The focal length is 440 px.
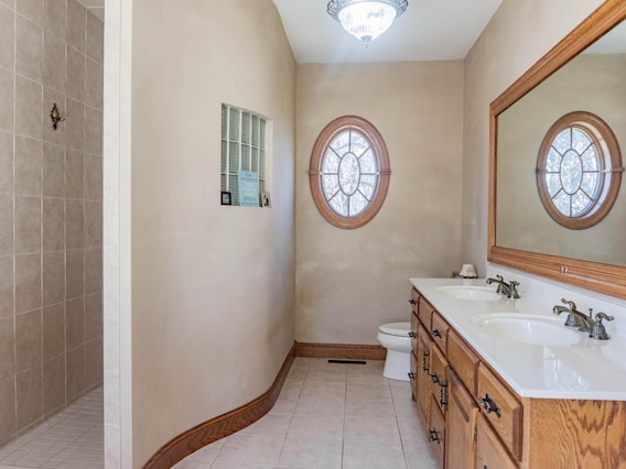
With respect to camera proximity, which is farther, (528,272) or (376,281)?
(376,281)

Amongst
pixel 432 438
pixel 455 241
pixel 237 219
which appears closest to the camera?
pixel 432 438

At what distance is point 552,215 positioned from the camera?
208cm

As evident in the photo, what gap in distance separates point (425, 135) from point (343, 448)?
2755 mm

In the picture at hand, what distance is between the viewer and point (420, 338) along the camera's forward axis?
8.59ft

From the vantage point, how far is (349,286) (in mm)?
4069

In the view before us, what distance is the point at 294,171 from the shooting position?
13.2ft

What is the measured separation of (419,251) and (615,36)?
257 cm

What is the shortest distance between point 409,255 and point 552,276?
2001 millimetres

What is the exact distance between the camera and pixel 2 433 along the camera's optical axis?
2.33m

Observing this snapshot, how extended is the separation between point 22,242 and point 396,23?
2.93 metres

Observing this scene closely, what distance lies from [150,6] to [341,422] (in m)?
2.52

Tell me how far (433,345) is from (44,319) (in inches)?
91.5

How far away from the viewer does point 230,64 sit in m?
2.55

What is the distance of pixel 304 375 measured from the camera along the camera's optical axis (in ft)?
11.8

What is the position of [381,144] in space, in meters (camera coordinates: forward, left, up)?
(4.02, -0.63, 0.83)

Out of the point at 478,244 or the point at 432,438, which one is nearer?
the point at 432,438

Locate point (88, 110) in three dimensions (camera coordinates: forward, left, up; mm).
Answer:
(3083, 1609, 889)

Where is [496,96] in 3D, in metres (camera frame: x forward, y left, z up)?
(2.98, -1.24, 0.94)

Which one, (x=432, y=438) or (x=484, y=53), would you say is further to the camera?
(x=484, y=53)

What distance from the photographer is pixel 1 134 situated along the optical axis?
2.33 meters

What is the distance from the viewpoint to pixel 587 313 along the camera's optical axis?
1.74m

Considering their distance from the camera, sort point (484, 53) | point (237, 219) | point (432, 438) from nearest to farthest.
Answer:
point (432, 438) < point (237, 219) < point (484, 53)
